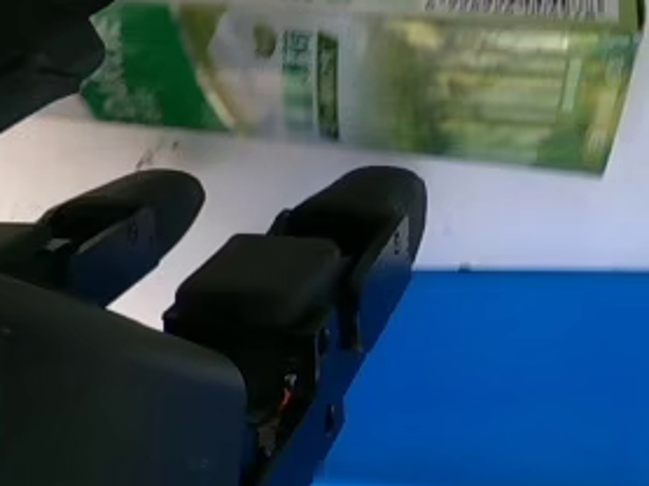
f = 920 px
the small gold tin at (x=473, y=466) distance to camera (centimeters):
no small gold tin in view
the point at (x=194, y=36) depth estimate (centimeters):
16.2
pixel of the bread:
no bread in this image
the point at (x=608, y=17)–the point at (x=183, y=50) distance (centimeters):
7.2
